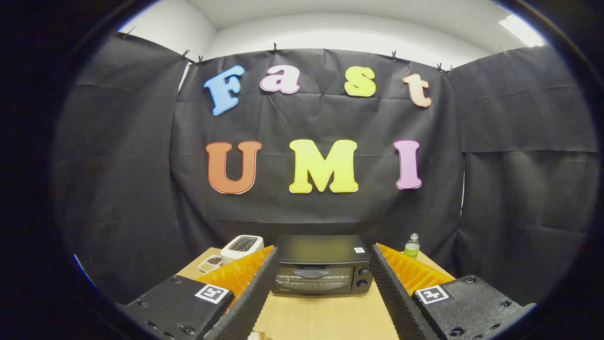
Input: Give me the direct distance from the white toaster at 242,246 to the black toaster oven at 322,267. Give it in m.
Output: 0.341 metres
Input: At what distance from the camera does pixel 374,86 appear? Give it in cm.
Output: 98.1 centimetres
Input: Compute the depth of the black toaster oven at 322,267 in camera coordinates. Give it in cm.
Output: 46.4 centimetres
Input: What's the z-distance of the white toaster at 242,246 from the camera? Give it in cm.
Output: 63.7 centimetres
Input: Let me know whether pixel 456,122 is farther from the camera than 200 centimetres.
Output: No
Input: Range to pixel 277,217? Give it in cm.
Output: 89.9 centimetres
